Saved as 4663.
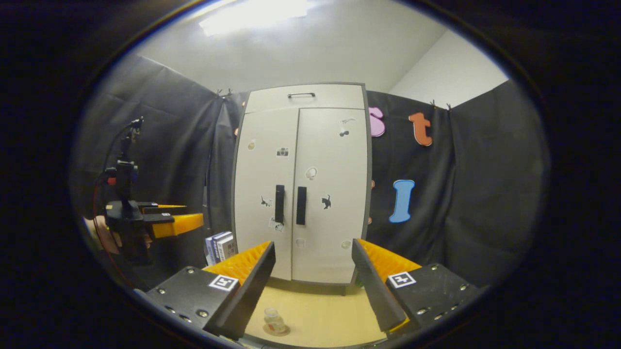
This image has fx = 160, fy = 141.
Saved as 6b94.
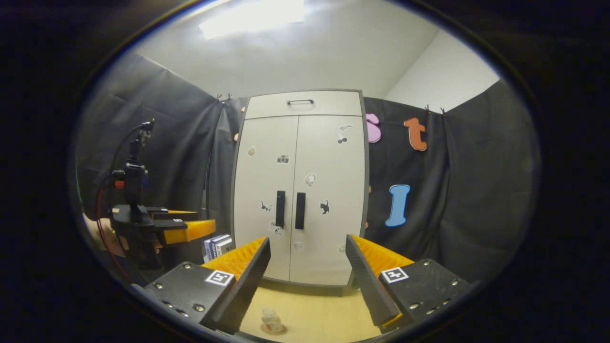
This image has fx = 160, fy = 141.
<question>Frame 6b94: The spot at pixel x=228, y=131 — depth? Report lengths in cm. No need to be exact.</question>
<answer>103cm</answer>
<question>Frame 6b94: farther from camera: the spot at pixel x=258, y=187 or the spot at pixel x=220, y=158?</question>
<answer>The spot at pixel x=220, y=158</answer>
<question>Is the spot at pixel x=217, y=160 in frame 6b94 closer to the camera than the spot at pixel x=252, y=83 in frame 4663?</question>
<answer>Yes</answer>
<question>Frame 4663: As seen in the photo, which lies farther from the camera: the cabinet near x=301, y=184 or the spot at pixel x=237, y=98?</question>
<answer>The spot at pixel x=237, y=98</answer>
